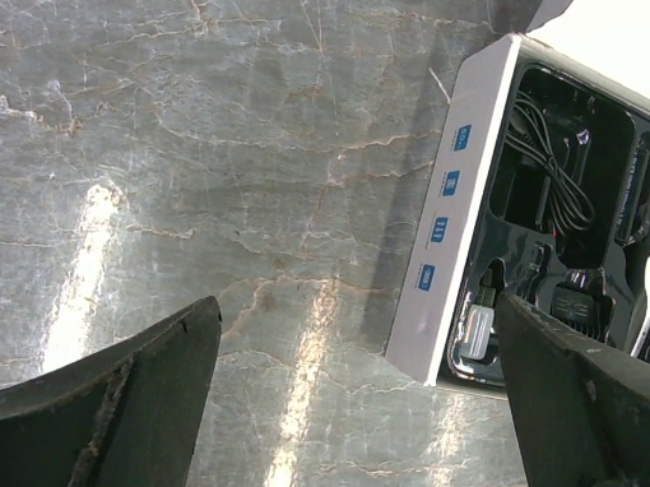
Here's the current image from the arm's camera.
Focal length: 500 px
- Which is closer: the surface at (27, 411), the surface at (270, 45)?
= surface at (27, 411)
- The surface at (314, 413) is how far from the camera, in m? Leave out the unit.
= 0.32
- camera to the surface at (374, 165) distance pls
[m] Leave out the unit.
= 0.32
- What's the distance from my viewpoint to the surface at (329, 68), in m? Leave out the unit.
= 0.31
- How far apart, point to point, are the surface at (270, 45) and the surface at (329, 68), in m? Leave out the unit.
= 0.04
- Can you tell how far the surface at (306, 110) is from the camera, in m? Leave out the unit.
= 0.30
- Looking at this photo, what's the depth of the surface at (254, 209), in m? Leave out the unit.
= 0.30
